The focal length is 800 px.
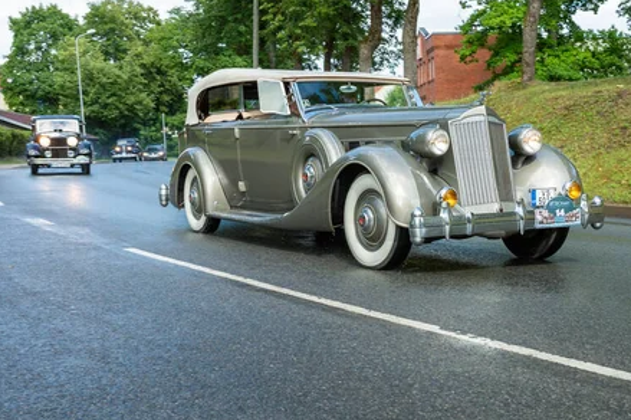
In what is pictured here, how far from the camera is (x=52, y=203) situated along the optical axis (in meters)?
14.3

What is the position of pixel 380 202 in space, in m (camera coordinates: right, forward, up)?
(0.55, 6.76, 0.07)

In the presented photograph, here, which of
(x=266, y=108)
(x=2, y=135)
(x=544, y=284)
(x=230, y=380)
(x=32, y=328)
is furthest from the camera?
(x=2, y=135)

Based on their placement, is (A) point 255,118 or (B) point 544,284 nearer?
(B) point 544,284

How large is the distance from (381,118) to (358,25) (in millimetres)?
25517

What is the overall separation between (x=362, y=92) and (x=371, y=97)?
0.11 meters

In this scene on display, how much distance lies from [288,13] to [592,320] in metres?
28.3

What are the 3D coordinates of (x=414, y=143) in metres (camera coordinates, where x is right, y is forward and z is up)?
(0.83, 6.66, 0.56)

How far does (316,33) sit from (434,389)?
29.1 metres

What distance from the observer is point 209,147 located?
969 centimetres

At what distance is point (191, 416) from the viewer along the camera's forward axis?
3.31 meters

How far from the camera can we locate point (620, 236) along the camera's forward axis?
30.1ft

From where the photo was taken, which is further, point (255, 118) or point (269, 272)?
point (255, 118)

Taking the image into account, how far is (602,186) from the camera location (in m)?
13.9

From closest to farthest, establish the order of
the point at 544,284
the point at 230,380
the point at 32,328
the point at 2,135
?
the point at 230,380, the point at 32,328, the point at 544,284, the point at 2,135

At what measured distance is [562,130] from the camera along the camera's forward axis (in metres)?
18.1

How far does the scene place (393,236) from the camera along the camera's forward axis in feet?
21.7

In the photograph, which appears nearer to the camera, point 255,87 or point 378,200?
point 378,200

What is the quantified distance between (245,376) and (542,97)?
19.3 metres

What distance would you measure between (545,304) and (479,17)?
4169 centimetres

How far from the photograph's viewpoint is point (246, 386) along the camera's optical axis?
3.69 metres

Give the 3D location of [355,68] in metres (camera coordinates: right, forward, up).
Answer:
(2.00, 39.75, 7.05)

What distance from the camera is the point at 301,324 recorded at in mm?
4881
